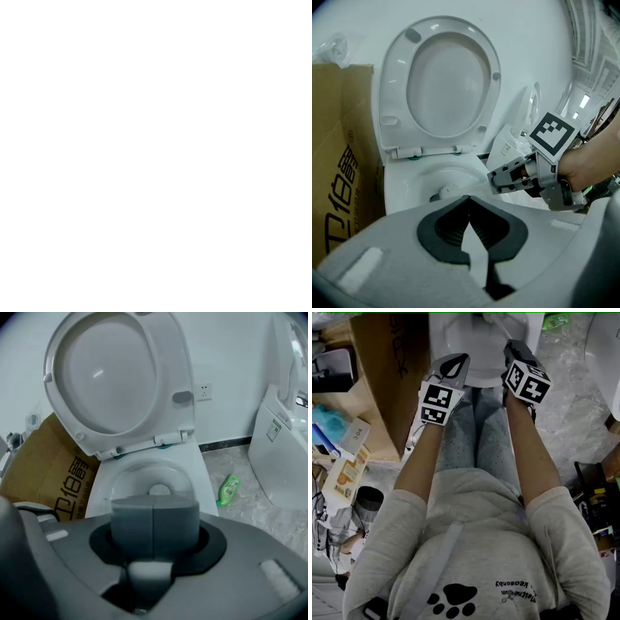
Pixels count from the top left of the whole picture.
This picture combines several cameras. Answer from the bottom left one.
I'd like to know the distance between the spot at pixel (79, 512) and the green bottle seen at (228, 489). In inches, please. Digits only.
29.5
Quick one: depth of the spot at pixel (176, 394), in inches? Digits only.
5.7
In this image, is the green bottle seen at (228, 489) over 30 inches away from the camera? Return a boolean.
false
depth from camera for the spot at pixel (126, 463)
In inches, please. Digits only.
11.7
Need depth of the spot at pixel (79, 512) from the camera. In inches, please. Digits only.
11.3
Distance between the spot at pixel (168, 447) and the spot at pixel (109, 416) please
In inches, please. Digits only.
7.3
